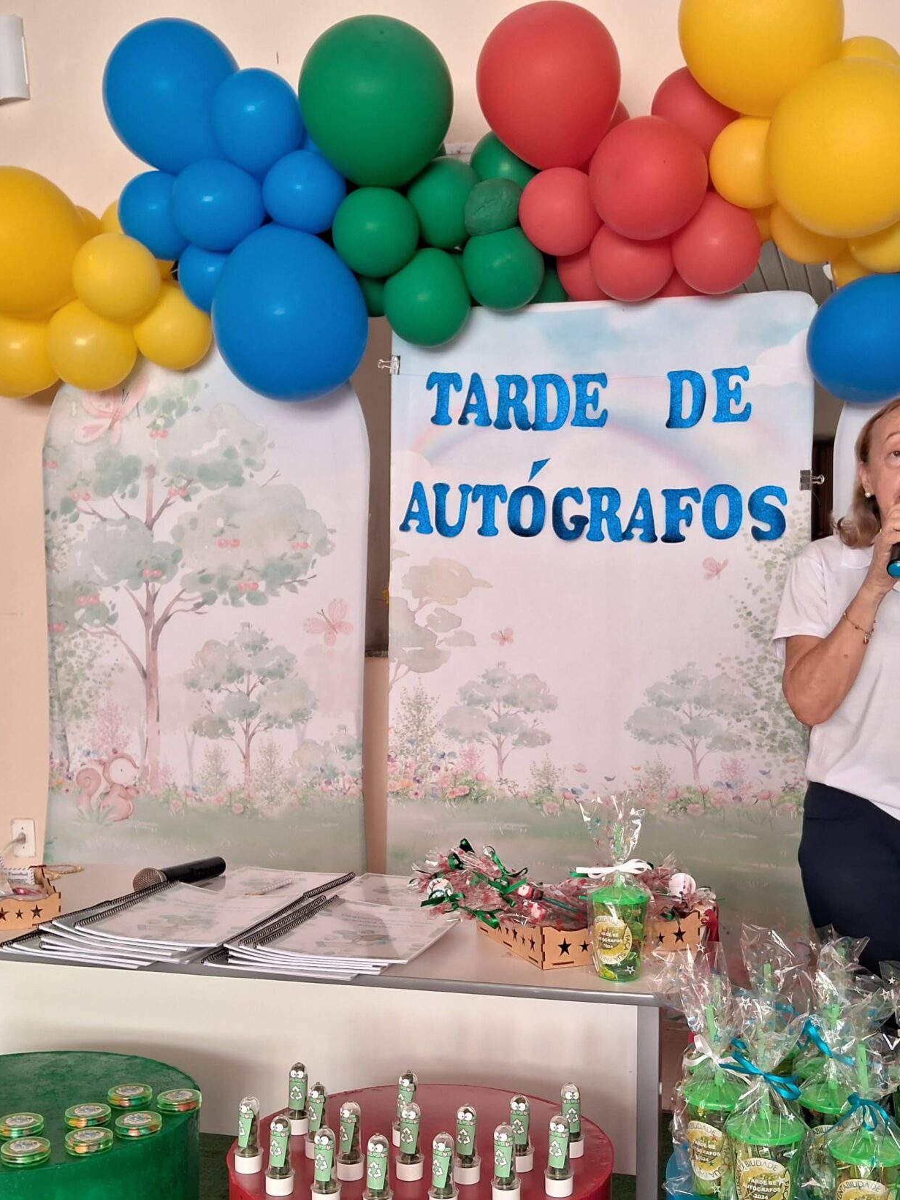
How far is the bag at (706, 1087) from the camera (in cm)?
148.7
